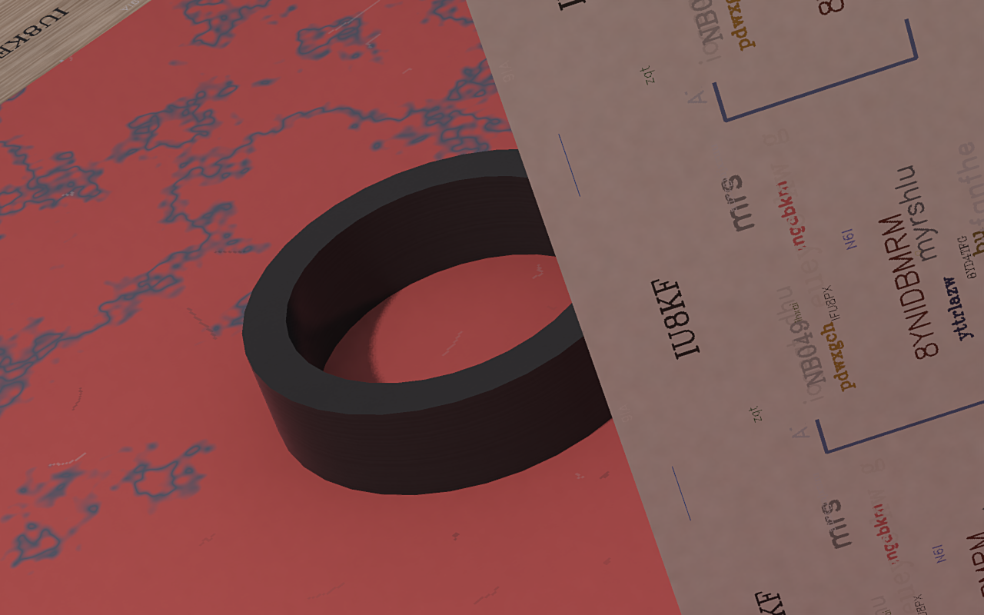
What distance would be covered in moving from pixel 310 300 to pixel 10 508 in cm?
8.6

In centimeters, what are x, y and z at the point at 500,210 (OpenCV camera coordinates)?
(0.2, -2.3, 80.7)

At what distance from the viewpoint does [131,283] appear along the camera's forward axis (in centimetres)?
85.4

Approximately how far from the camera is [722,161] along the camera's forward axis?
15.49 inches

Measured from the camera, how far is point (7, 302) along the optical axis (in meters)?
0.864

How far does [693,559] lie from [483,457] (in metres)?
0.318

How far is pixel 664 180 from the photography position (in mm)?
394

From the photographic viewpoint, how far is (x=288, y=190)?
86.8 centimetres

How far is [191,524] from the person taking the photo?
0.767 metres

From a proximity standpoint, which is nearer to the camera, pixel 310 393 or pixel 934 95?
pixel 934 95

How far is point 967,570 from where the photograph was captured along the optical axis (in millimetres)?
434

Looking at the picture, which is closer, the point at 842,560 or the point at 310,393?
the point at 842,560

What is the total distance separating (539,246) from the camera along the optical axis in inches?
31.87

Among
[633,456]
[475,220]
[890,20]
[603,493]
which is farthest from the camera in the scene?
[475,220]

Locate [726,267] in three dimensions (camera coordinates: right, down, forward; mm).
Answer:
(28, -5, 402)

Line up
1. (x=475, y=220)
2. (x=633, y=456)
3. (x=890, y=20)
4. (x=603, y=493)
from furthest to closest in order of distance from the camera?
(x=475, y=220) → (x=603, y=493) → (x=633, y=456) → (x=890, y=20)

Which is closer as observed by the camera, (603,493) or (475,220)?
(603,493)

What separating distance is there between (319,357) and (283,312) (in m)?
0.022

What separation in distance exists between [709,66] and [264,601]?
371mm

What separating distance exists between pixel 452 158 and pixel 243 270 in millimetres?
68

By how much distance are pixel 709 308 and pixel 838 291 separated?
0.052ft

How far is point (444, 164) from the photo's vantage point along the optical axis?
31.90 inches

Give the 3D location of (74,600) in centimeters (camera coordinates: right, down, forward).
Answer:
(-9.4, 6.6, 75.7)
